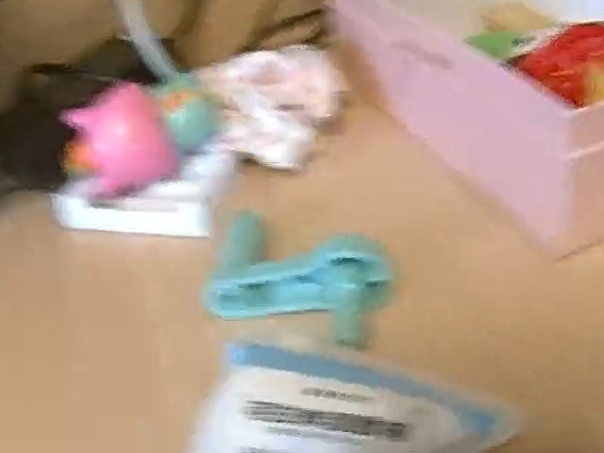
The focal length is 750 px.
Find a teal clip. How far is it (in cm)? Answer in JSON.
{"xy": [311, 279], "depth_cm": 27.7}
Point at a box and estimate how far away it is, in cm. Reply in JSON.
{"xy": [599, 135], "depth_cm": 26.0}
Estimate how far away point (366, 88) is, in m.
0.40
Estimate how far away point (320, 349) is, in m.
0.27
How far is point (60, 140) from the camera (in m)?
0.37
